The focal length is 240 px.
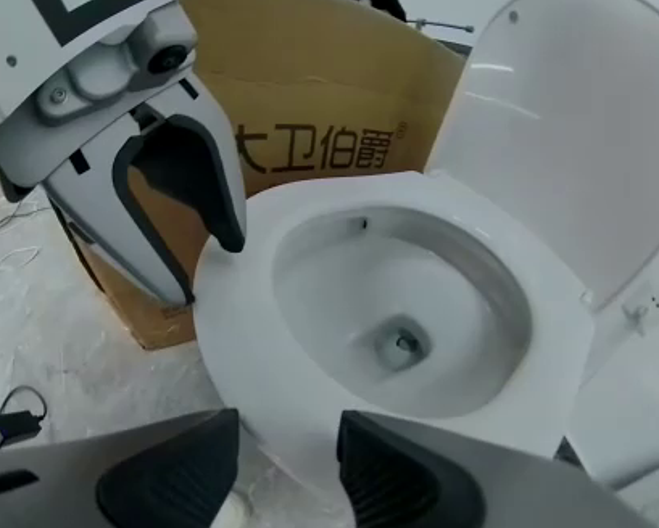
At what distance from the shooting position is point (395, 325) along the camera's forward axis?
1.458 ft

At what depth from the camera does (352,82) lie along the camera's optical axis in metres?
0.349

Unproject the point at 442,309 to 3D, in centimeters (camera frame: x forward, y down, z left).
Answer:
(39.7, 7.4, -19.1)

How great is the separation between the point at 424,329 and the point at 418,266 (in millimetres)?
109

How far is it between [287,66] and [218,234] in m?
0.281

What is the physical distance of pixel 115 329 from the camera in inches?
18.46

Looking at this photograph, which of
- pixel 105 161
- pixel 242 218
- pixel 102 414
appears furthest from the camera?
pixel 102 414

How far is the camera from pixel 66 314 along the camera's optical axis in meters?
0.444

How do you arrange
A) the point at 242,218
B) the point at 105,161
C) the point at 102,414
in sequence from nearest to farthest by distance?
the point at 105,161
the point at 242,218
the point at 102,414

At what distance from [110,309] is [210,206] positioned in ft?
2.147

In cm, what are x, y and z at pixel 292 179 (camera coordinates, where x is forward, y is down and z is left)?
(40.3, -14.4, 6.0)

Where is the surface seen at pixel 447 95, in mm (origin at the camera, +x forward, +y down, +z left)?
(469, -365, -262)

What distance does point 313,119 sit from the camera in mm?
358

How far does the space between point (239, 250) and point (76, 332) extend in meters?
0.692

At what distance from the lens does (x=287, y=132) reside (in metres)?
0.348

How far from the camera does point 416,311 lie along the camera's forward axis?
0.421 metres

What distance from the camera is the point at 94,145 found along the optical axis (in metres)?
0.060

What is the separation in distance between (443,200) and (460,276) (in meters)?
0.125

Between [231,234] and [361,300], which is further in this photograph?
[361,300]

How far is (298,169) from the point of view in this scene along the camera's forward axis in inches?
15.76

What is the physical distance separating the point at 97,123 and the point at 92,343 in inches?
26.74

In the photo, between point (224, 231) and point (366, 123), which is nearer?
point (224, 231)
